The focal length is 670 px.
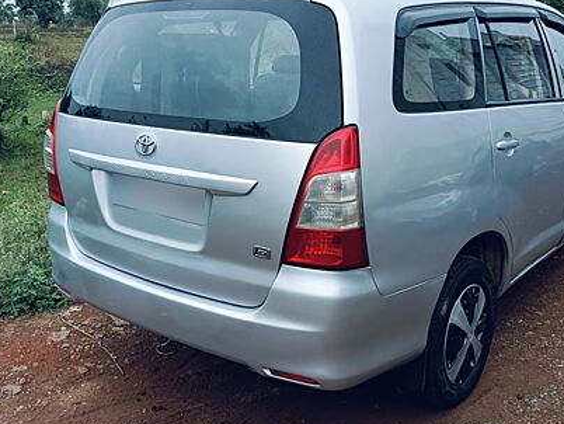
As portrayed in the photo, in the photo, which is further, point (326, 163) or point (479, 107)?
point (479, 107)

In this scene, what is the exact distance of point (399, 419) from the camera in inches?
118

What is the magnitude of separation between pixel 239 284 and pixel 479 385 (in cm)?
149

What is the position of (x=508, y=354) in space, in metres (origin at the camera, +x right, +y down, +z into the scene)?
(1.22, 0.77, 3.56)

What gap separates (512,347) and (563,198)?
3.03 ft

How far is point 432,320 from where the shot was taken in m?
2.74

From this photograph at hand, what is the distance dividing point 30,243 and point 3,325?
2.79 feet

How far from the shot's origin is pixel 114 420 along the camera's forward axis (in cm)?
309

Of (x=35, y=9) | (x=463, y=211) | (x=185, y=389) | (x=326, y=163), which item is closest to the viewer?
(x=326, y=163)

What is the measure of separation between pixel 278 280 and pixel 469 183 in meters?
0.99

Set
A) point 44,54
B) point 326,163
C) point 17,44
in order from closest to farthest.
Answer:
point 326,163, point 17,44, point 44,54

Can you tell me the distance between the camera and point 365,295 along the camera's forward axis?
2366mm

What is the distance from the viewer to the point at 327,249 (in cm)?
231

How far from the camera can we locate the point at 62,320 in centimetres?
415

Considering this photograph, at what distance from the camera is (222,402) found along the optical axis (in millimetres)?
3190

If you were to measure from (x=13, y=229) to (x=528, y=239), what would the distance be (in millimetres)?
3674

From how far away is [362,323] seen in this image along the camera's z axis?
2375 mm

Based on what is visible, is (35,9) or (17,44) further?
(35,9)

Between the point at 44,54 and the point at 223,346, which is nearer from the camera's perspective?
the point at 223,346

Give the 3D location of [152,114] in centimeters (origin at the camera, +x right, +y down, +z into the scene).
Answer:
(-52, -39, 272)

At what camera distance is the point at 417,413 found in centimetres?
302

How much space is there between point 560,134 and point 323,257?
2062 mm

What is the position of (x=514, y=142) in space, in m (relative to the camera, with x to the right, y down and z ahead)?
(1.12, -0.34, 3.17)
